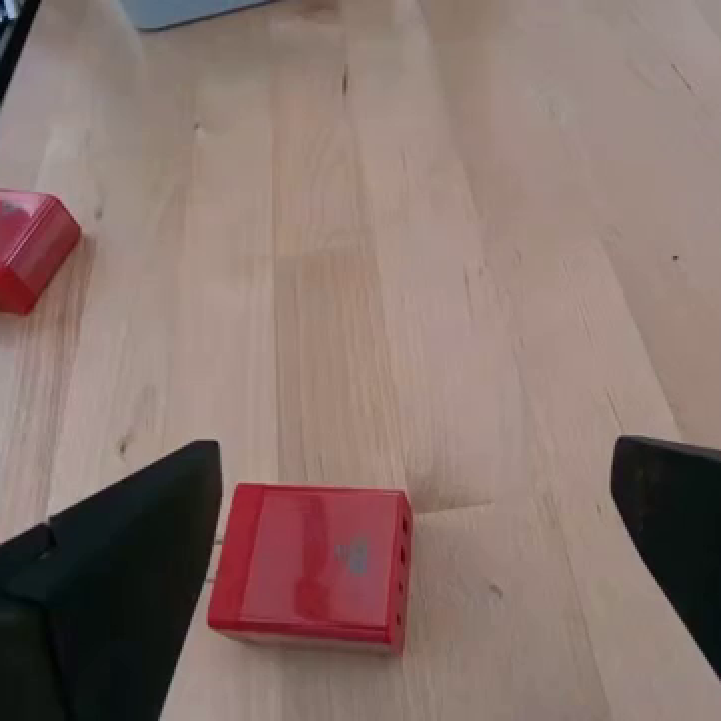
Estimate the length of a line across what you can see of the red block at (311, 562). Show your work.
Physical size ≈ 4.6 cm
Edge pixels: (304, 642), (318, 484)
Apparent size = √((318 − 304)² + (642 − 484)²) = 159 px
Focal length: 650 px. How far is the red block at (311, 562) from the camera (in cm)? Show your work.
Distance = focal length × physical size ÷ apparent size = 650 × 4.6 ÷ 159 = 18.8 cm
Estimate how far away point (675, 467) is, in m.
0.09
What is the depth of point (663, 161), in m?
0.29
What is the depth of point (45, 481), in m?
0.26
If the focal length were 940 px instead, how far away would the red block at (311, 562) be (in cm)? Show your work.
Distance = focal length × physical size ÷ apparent size = 940 × 4.6 ÷ 159 = 27.2 cm
